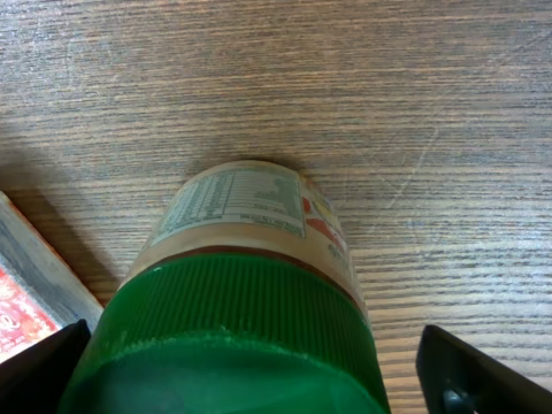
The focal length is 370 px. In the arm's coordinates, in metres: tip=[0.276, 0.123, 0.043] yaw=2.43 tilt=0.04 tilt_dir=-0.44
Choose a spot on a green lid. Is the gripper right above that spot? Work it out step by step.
Green lid: at (230, 335)
Going straight down, the gripper lands at: (260, 233)
Offset right in the image ≈ -0.002 m
Offset up in the image ≈ 0.029 m (measured parallel to the ground, though from here the point appears below the landing spot)
Image right, in the arm's axes = (cos(yaw), sin(yaw)) = (cos(2.43), sin(2.43)) = (-0.757, 0.653)
Image up, in the arm's axes = (-sin(yaw), cos(yaw)) = (-0.653, -0.757)
Move = offset right × image right + offset up × image up = -0.002 × (-0.757, 0.653) + 0.029 × (-0.653, -0.757) = (-0.017, -0.023) m
New position = tip + move = (0.276, 0.123) + (-0.017, -0.023) = (0.259, 0.100) m
Length of the move = √((-0.017)² + (-0.023)²) = 0.029 m
Lined up (within 0.02 m)? 0.029 ≥ 0.02, so no
